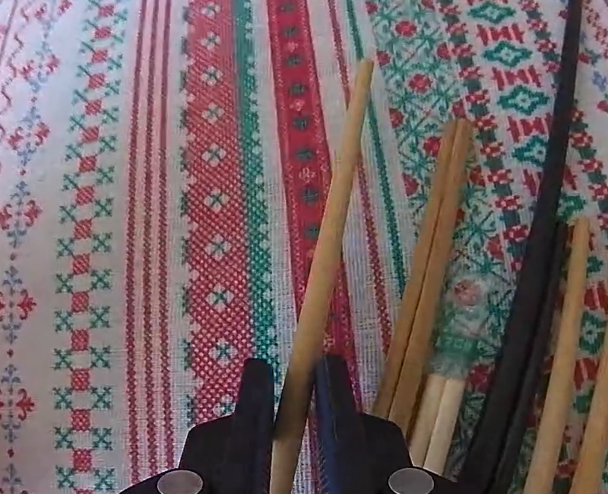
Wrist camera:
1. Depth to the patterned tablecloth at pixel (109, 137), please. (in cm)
17.0 cm
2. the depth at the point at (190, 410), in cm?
13.8 cm
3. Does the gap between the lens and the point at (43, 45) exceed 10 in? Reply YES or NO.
NO
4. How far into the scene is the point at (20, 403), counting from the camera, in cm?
14.4 cm
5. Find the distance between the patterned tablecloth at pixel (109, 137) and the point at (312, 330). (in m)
0.094 m
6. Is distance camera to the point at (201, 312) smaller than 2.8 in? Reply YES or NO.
NO
